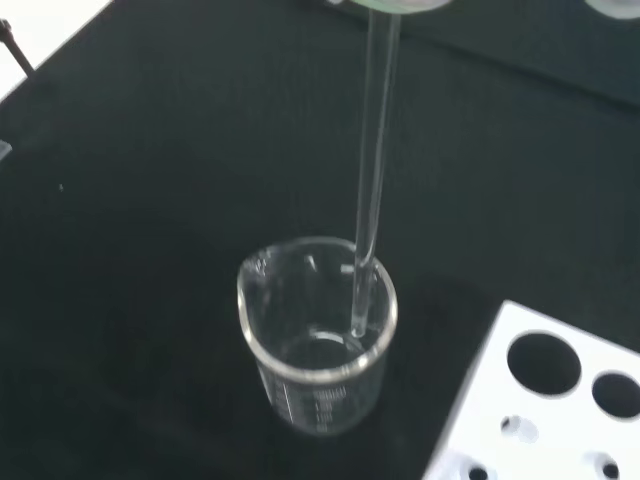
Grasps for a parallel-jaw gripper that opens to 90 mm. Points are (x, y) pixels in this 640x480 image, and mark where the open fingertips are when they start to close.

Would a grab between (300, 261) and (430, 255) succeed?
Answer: Yes

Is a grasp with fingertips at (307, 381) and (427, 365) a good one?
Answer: No

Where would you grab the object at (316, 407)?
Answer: [[217, 266], [407, 250]]

